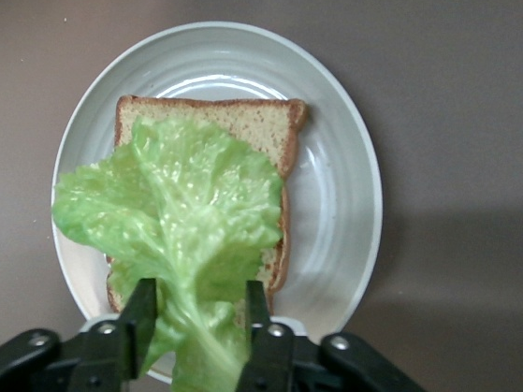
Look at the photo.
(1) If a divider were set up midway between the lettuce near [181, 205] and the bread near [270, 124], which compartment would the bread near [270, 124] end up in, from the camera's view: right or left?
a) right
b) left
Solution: a
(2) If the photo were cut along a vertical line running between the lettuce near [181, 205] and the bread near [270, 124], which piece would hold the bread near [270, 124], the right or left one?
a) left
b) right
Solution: b
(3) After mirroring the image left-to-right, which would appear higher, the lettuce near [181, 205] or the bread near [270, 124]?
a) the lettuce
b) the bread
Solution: b
